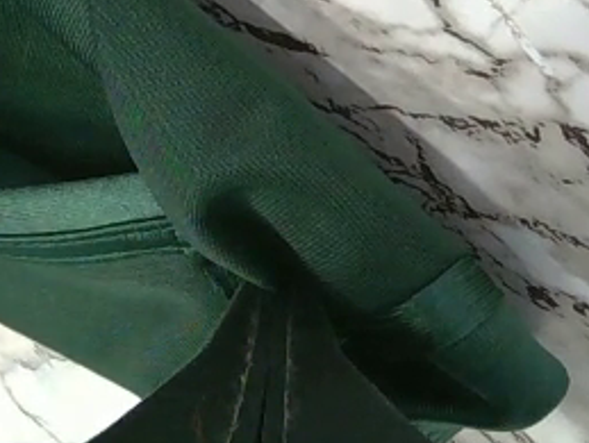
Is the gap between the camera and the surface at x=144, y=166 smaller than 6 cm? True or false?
false
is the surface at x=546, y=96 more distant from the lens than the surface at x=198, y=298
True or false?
false
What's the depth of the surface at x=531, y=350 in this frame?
13 cm
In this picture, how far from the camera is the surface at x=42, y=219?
15 cm
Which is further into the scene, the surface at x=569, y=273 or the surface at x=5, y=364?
the surface at x=5, y=364
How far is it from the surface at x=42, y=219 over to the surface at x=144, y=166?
3 cm
